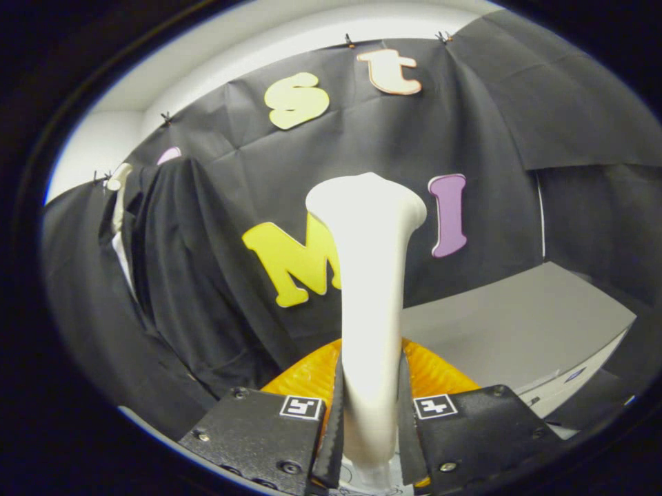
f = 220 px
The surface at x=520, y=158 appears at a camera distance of 44.3 centimeters.
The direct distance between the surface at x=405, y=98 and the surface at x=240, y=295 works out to 74.1 centimeters.
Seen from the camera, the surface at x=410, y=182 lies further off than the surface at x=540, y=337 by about 41.7 centimeters.
